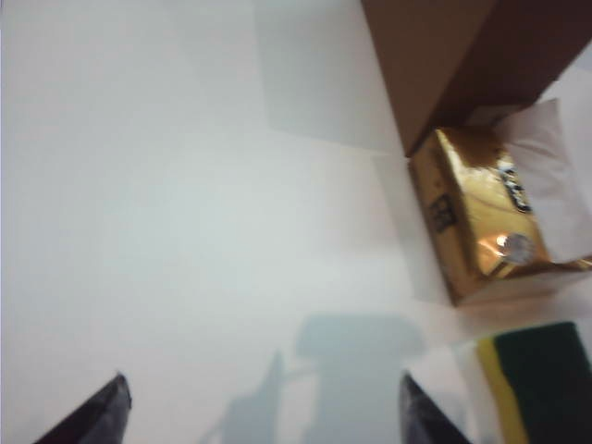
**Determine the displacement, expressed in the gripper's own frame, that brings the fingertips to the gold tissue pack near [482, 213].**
0.14 m right, 0.06 m down, 0.21 m forward

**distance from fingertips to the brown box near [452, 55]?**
0.28 m

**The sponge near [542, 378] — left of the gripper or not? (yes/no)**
no

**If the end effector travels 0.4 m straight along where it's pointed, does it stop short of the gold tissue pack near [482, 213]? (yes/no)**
no

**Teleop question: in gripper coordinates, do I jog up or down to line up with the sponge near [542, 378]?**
down

